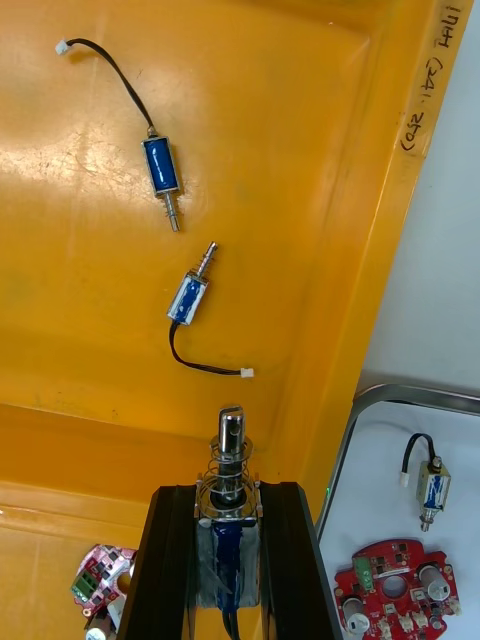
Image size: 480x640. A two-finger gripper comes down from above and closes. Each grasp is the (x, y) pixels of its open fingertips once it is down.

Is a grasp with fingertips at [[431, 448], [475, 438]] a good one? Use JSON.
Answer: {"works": false, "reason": "slips"}

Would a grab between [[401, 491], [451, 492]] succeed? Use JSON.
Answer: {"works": true}

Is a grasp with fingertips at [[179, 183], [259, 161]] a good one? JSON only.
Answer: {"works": false, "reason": "finger_hits_object"}

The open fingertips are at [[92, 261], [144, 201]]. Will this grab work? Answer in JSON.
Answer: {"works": false, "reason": "misses"}

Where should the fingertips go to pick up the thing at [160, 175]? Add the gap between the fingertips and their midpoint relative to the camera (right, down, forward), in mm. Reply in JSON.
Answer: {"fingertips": [[138, 194], [198, 178]], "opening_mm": 37, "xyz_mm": [-37, -73, 232]}

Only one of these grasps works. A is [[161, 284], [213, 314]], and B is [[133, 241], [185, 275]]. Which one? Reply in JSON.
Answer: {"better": "A", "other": "finger_hits_object"}

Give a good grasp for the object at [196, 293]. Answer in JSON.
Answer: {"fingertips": [[154, 295], [216, 310]]}

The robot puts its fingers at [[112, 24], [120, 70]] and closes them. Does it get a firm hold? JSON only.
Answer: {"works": false, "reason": "slips"}

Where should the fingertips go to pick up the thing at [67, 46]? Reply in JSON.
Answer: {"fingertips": [[71, 7], [89, 92]]}

